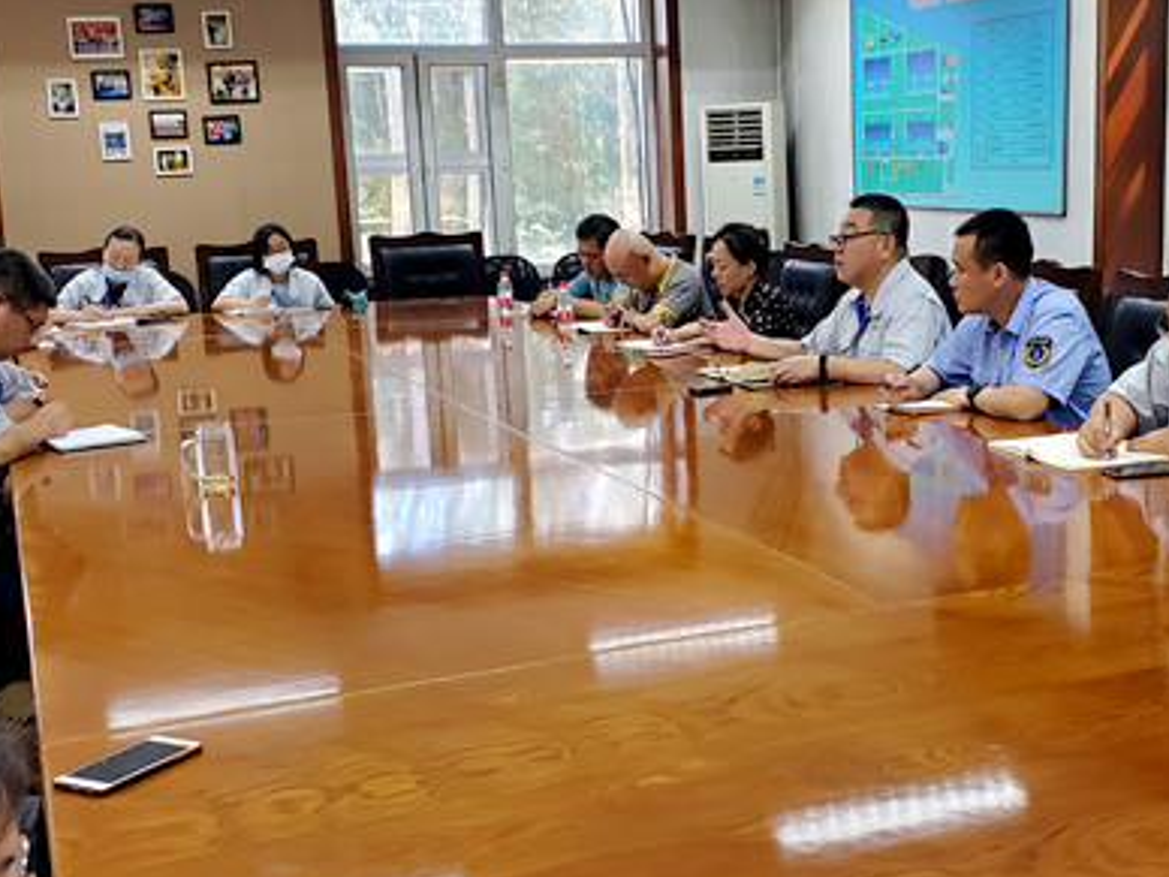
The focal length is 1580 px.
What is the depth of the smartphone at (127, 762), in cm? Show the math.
Edges: (70, 794), (194, 739)
Actual size across the view ≈ 16.8 cm
Apparent size = √((194 − 70)² + (794 − 739)²) = 136 px
Depth = focal length × actual size / apparent size = 1580 × 16.8 / 136 = 195.2 cm
